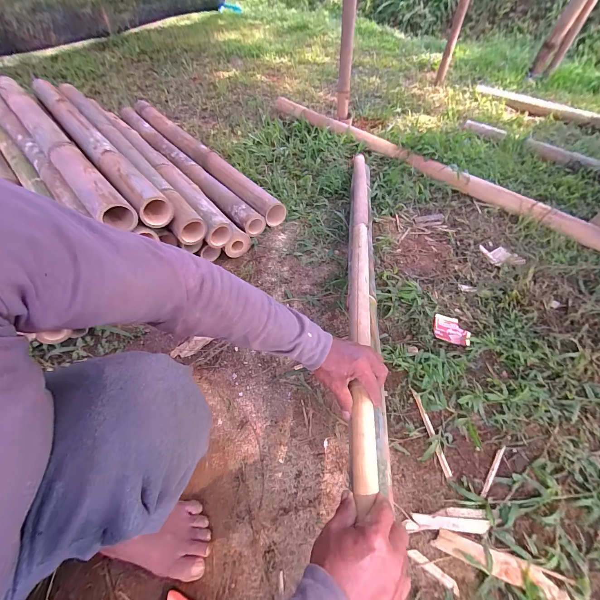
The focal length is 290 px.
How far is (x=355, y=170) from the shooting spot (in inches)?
41.11

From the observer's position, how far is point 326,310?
0.788m

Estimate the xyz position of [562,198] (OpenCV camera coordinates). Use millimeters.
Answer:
(1017, -394, 1137)

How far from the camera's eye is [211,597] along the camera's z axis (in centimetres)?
46.9

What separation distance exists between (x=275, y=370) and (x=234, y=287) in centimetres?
36.6

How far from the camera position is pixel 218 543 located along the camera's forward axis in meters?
0.507

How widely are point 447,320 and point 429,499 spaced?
409 millimetres

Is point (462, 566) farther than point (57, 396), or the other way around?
point (462, 566)

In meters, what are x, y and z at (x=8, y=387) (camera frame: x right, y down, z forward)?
(-0.205, 0.061, 0.206)

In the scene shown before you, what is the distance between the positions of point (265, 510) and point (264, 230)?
30.19 inches

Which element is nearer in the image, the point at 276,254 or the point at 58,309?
the point at 58,309

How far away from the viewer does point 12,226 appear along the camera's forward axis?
18.9cm

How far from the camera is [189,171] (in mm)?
1162

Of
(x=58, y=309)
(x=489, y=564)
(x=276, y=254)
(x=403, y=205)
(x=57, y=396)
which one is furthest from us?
(x=403, y=205)

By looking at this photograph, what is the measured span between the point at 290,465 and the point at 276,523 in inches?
3.67

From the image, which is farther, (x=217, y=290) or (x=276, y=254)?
(x=276, y=254)

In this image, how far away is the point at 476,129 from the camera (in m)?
1.371

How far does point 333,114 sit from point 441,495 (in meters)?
1.811

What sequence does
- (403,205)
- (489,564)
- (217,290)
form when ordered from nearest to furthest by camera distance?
1. (217,290)
2. (489,564)
3. (403,205)

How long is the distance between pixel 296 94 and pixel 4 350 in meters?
2.196

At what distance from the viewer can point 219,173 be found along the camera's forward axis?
43.79 inches

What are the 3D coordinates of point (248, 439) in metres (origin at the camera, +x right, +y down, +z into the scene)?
(-0.107, 0.289, 0.607)

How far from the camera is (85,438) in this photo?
0.793ft
